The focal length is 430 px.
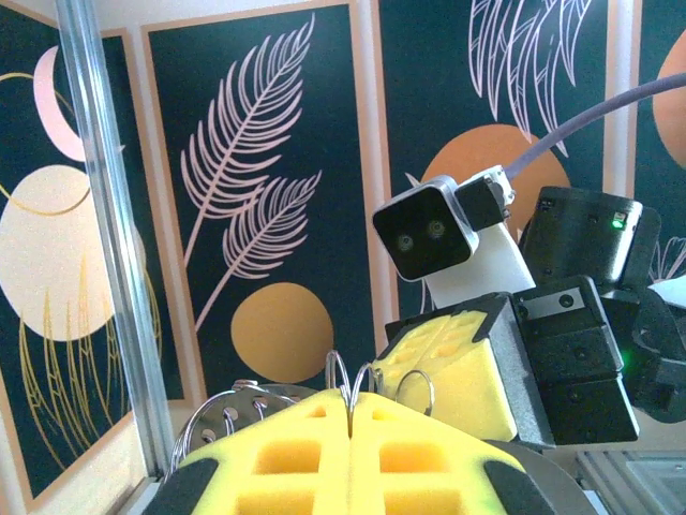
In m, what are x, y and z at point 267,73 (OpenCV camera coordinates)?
(-0.110, -0.279, 0.631)

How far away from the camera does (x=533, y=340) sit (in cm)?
18.8

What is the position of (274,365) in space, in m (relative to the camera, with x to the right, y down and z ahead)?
(-0.114, 0.182, 0.731)

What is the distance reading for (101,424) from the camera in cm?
65.5

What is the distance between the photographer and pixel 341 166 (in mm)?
650

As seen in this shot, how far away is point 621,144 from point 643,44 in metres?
0.13

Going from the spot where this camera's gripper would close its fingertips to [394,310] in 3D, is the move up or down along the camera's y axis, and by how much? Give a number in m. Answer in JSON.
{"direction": "down", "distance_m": 0.048}

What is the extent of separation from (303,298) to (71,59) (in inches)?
19.68

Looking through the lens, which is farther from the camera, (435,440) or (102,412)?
(102,412)

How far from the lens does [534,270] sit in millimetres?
252

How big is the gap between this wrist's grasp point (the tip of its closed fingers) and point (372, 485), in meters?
0.04

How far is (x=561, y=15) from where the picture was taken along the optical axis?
1.891 feet

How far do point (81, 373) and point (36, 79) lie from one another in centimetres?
41.7

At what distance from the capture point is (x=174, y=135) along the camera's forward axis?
66.5 centimetres

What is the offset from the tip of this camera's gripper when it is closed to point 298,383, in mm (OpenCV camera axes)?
(-74, 177, 632)

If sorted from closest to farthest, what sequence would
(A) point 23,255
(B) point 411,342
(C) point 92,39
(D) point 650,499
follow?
(B) point 411,342
(A) point 23,255
(D) point 650,499
(C) point 92,39

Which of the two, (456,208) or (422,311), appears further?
(422,311)

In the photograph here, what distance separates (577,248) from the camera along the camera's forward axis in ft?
0.79

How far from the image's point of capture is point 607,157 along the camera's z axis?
0.61m

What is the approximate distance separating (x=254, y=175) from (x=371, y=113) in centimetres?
20.3

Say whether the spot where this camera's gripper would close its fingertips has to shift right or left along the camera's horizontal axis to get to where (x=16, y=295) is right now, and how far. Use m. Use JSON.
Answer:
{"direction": "left", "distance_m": 0.404}

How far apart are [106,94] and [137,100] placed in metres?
0.05

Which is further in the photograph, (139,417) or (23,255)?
(139,417)

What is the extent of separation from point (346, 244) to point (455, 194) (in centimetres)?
47.4

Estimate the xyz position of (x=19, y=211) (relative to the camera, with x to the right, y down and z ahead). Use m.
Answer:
(-0.408, -0.061, 0.533)

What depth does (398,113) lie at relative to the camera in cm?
62.5

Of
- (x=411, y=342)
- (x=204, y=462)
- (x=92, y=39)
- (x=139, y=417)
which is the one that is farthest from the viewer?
(x=139, y=417)
